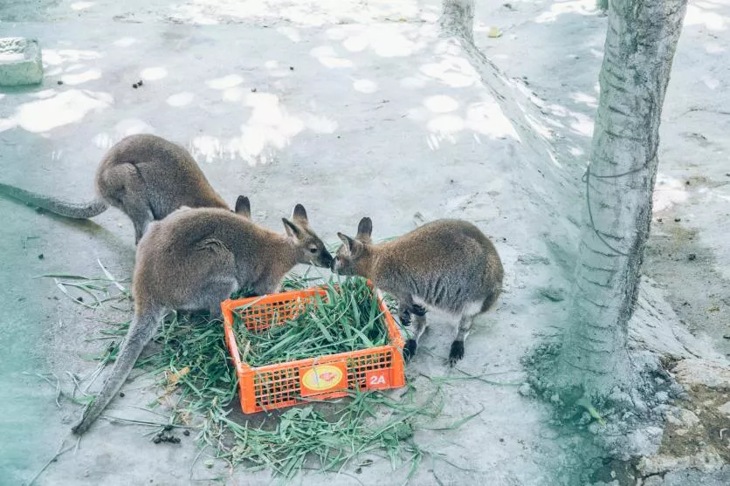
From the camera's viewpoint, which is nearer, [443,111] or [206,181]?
[206,181]

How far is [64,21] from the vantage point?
967 cm

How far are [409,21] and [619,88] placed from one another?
23.5ft

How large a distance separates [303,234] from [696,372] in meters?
2.53

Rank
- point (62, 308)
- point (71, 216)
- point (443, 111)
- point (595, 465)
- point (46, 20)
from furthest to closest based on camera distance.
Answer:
1. point (46, 20)
2. point (443, 111)
3. point (71, 216)
4. point (62, 308)
5. point (595, 465)

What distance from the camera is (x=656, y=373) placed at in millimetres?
4332

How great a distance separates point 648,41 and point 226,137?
449 cm

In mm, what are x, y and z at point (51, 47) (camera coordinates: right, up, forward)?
(-3486, 2172, 8594)

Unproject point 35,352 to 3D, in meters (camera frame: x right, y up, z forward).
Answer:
(-1.98, -0.66, 4.64)

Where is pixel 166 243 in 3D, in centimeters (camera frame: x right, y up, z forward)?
(-119, 0, 463)

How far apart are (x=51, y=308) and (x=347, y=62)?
15.1ft

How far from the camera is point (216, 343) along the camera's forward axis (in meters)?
4.69

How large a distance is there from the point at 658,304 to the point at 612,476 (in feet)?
7.70

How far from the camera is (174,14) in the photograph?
34.0 feet

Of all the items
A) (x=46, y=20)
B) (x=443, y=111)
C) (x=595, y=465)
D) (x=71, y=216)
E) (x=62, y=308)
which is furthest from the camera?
(x=46, y=20)

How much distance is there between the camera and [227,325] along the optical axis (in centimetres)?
455

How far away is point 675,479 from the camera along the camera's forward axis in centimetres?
381

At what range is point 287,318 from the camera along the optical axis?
4867 mm

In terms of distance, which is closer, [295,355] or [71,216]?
[295,355]

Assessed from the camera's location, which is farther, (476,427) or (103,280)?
(103,280)

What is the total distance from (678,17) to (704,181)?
4510mm

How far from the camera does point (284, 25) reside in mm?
9797

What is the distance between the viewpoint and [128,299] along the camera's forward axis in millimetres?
5215
